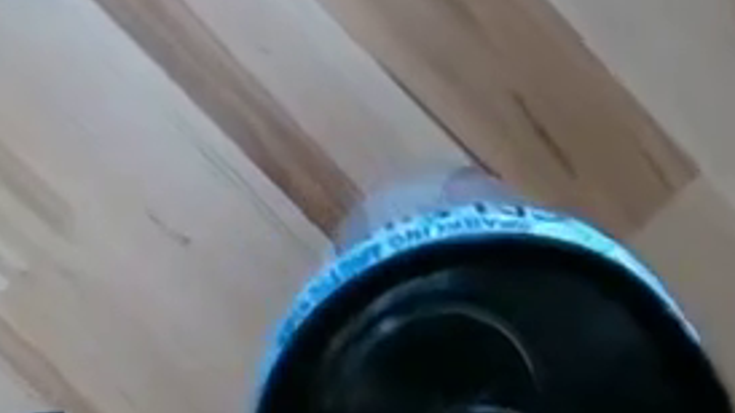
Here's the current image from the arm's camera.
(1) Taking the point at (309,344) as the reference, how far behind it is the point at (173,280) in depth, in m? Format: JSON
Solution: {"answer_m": 0.156}
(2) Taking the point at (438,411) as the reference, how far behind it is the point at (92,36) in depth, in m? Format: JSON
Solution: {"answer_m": 0.150}
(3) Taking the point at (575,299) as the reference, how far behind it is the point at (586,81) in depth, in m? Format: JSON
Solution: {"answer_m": 0.148}
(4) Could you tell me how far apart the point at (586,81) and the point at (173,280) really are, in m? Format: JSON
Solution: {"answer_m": 0.130}
